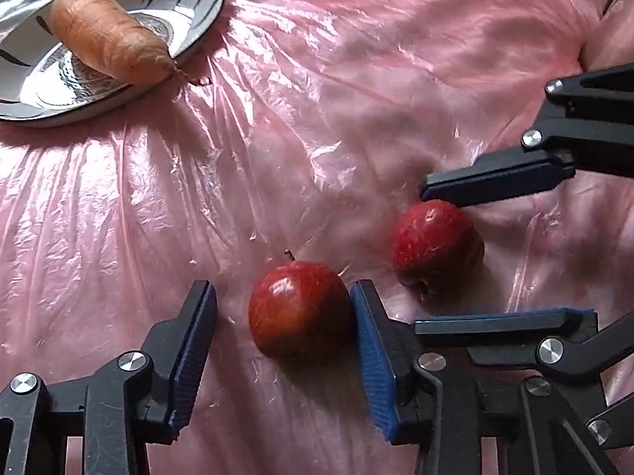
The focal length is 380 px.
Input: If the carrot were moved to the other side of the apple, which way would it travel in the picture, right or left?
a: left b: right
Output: b
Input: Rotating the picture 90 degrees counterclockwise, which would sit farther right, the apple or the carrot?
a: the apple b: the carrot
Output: a
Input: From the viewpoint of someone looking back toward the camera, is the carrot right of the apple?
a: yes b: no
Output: a
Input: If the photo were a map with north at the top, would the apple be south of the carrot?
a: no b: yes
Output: b
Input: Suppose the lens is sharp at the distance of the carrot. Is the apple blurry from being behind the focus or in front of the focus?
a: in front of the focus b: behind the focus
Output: a
